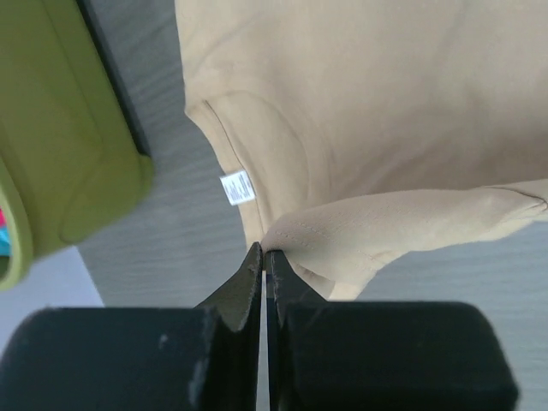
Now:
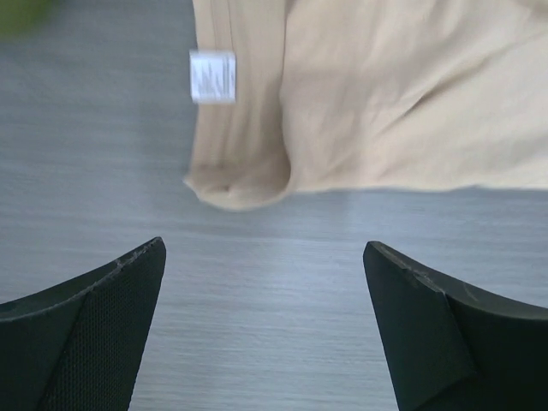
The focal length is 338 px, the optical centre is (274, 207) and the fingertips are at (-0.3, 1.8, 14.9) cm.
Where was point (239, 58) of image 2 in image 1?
[248, 171]
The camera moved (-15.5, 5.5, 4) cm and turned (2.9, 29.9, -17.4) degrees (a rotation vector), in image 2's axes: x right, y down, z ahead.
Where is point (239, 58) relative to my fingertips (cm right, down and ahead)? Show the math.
Same point in image 1: (248, 171)
Lens distortion: small
Without the rotation = (248, 171) rotated by (-2.9, -29.9, 17.4) degrees = (61, 145)
Shift in x = 61 − 239 = -178 px
Pixels from centre = 61 − 274 = -213 px
Depth = (focal length × move right − pixels from centre × move ahead) ÷ shift = (338 × (-15.5) − (-213) × 4) ÷ (-178) = (-5239 − (-852)) ÷ (-178) = -4387 ÷ (-178) = 24.6 cm
Right of the camera = (x − centre x) × depth ÷ focal length = (239 − 274) × 24.6 ÷ 338 = -2.5 cm
Down from the camera = (y − centre y) × depth ÷ focal length = (58 − 207) × 24.6 ÷ 338 = -10.8 cm
Offset = (right, down, depth) − fingertips = (-2.5, -10.8, 24.6) − (-0.3, 1.8, 14.9) = (-2.2, -12.6, 9.7) cm
Would the fingertips close on that exact spot? no
